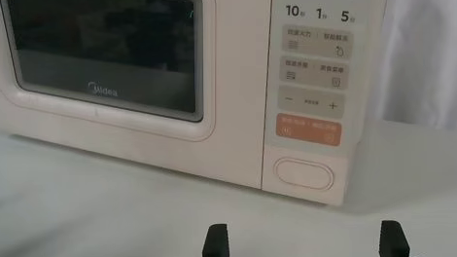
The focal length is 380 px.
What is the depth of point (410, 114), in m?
0.673
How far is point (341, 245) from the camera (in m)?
0.339
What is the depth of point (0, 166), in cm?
40.3
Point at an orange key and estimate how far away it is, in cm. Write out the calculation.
Location: (309, 130)
Edge pixels: (277, 124), (340, 135)
Apparent span = √((340 - 277)² + (135 - 124)²) = 64 px
Actual span ≈ 5.7 cm
Depth = focal length × actual span / apparent span = 380 × 5.7 / 64 = 33.8 cm
